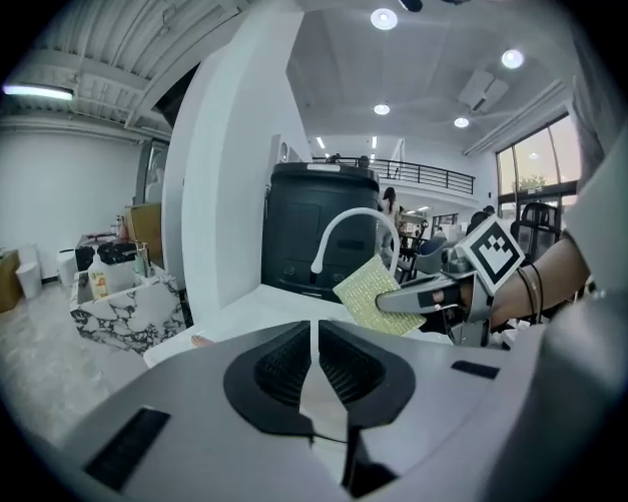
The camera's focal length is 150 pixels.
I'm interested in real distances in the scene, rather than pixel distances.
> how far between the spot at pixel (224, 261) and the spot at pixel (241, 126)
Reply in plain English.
The estimated distance from the spot at pixel (241, 126) to the spot at pixel (224, 261) is 45.0 cm.
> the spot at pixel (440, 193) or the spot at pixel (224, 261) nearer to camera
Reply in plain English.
Comparing how far the spot at pixel (440, 193) and the spot at pixel (224, 261) are from the camera, the nearer is the spot at pixel (224, 261).
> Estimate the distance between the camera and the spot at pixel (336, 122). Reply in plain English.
As far as I can tell, the spot at pixel (336, 122) is 462.0 cm from the camera.
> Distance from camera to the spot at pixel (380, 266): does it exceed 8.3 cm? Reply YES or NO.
YES.
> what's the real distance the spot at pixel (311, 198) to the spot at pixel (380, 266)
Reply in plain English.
Taking depth into account, the spot at pixel (311, 198) and the spot at pixel (380, 266) are 50.2 cm apart.
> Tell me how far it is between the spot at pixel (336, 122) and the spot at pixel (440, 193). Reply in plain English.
The distance from the spot at pixel (336, 122) to the spot at pixel (440, 193) is 501.0 cm.
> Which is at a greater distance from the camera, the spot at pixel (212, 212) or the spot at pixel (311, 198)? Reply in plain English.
Measured from the camera, the farther of the spot at pixel (212, 212) and the spot at pixel (311, 198) is the spot at pixel (311, 198).
